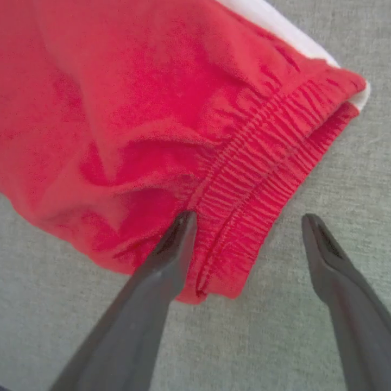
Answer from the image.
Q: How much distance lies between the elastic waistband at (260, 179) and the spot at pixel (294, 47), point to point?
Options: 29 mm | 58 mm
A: 58 mm
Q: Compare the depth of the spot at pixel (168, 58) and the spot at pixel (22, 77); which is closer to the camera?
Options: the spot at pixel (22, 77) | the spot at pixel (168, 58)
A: the spot at pixel (168, 58)
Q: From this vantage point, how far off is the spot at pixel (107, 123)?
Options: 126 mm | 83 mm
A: 126 mm
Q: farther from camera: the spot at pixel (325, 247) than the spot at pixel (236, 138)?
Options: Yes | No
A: No
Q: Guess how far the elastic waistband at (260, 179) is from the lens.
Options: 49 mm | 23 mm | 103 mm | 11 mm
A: 103 mm
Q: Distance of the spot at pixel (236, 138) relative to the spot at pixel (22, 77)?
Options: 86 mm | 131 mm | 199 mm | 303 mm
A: 131 mm
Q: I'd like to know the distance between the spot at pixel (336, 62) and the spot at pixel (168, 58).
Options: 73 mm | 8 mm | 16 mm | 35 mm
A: 73 mm
